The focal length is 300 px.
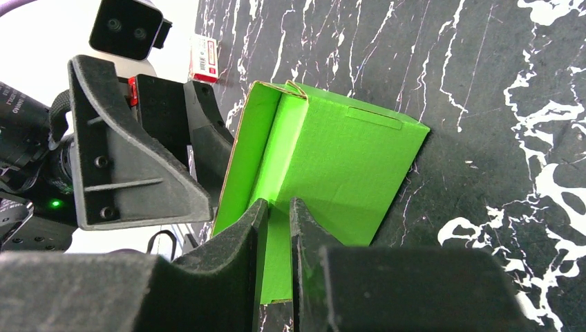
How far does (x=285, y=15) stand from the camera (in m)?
0.30

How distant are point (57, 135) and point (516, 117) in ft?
0.94

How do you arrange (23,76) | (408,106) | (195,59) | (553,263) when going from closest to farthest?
(553,263) < (408,106) < (195,59) < (23,76)

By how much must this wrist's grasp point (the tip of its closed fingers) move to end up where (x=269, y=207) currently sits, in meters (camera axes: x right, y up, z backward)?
(-0.004, -0.002, -0.001)

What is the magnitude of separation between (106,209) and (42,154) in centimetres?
9.9

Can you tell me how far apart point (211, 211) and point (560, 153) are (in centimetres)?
15.4

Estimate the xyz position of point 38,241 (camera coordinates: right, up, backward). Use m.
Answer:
(-0.210, -0.059, -0.244)

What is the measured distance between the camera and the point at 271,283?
17.0cm

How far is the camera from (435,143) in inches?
6.48

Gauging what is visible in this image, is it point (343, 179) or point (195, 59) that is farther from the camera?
point (195, 59)

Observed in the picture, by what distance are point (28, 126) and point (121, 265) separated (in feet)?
0.80

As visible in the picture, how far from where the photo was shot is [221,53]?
1.460ft

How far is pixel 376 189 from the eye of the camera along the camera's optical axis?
0.560 feet

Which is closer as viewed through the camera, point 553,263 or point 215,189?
point 553,263

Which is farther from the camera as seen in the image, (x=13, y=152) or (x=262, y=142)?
(x=13, y=152)

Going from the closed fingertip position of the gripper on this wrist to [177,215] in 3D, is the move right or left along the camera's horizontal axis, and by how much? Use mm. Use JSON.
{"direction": "left", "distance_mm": 53}

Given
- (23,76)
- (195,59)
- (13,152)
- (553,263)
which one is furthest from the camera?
(23,76)

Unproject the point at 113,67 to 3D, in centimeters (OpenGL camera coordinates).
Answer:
(-10.8, 6.1, -17.9)

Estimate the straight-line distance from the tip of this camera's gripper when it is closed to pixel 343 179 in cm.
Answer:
3.7

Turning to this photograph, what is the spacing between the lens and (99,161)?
167 mm

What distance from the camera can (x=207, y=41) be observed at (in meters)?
0.46

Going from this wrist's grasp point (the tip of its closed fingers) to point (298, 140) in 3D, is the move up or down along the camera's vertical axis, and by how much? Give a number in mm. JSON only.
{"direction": "up", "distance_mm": 30}

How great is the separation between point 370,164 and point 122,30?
7.47 inches

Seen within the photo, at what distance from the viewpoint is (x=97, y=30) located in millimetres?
195

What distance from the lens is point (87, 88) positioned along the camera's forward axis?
15.8 cm

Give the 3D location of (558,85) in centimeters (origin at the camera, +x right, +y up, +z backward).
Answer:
(10.9, 3.5, -12.3)

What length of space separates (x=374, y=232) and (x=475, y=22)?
0.417 ft
